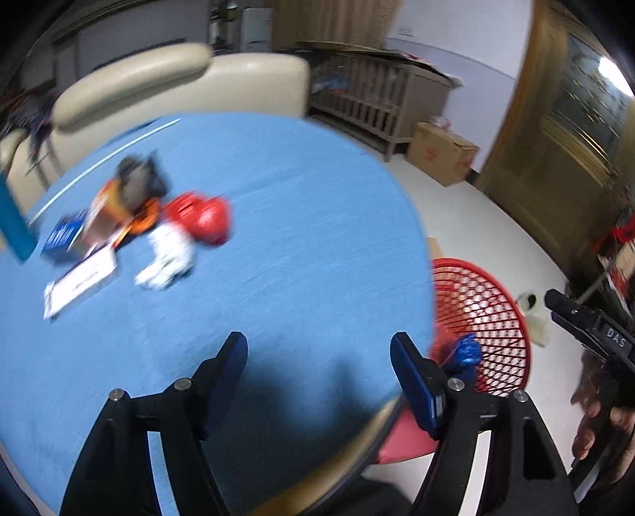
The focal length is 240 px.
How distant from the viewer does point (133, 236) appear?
236 mm

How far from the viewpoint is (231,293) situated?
20.9 centimetres

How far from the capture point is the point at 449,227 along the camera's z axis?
4.388ft

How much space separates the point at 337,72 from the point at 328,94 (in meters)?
0.269

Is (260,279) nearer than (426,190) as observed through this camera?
Yes

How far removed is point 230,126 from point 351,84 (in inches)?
69.31

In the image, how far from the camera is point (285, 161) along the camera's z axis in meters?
0.364

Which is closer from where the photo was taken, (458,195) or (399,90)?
(399,90)

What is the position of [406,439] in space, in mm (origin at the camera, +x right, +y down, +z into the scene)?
(135, 251, 285)

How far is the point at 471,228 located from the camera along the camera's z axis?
137.0cm

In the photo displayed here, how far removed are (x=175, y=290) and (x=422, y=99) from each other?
203.0 centimetres

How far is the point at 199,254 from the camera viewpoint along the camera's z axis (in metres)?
0.232

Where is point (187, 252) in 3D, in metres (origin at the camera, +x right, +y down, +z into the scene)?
(-0.117, -0.018, 0.199)

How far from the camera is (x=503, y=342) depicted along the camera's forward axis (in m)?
0.300

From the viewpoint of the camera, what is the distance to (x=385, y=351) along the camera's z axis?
0.623ft

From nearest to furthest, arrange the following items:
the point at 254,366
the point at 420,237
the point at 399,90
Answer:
the point at 254,366
the point at 420,237
the point at 399,90

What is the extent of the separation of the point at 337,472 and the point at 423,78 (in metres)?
2.030

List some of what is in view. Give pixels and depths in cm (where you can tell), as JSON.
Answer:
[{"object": "flat white card", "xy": [81, 282]}, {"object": "orange packet", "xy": [110, 206]}, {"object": "crumpled white wad", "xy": [169, 256], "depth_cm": 18.6}, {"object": "red crumpled wrapper", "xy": [203, 218], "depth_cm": 21.0}, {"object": "blue cloth tabletop", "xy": [278, 238], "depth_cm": 25.5}, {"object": "small blue box", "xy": [64, 236]}]
